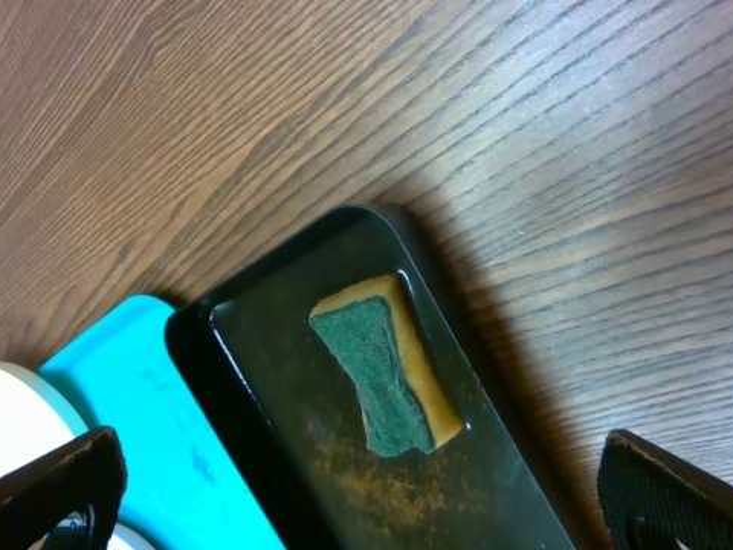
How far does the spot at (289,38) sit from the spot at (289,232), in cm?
Roughly 10.6 centimeters.
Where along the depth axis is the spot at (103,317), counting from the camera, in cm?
About 38.2 centimeters from the camera.
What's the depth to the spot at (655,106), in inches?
Close to 7.8 inches.
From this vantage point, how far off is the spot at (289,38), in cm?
That's 25.8 centimeters.
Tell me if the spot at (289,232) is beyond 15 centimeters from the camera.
Yes.
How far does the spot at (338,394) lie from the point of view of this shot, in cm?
Estimated at 31.4 centimeters.
